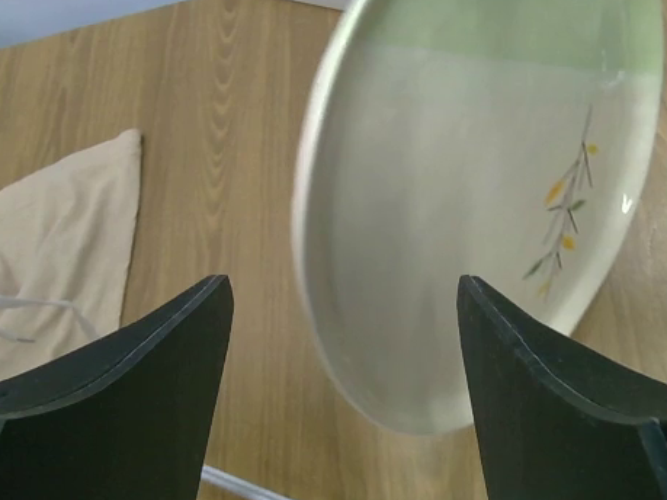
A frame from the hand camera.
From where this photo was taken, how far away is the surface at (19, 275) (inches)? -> 17
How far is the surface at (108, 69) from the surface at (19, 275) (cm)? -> 20
